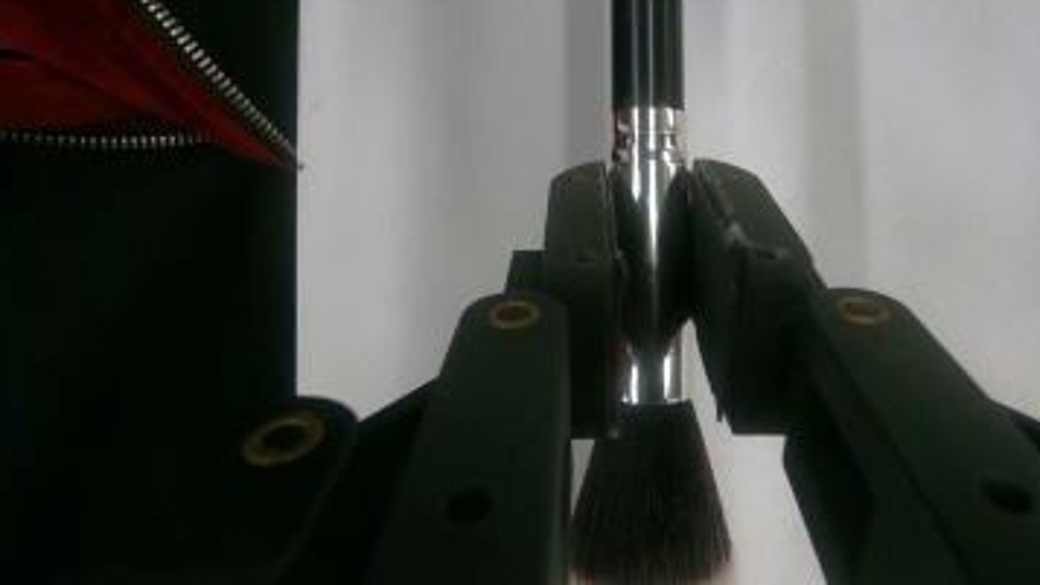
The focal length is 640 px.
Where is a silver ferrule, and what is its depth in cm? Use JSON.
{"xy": [651, 138], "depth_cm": 9.2}
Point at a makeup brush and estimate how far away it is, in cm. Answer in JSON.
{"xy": [651, 536], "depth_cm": 8.5}
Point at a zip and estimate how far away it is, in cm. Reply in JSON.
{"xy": [251, 117], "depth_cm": 19.0}
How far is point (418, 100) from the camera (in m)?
0.196
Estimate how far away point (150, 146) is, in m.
0.188
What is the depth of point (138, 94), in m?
0.174
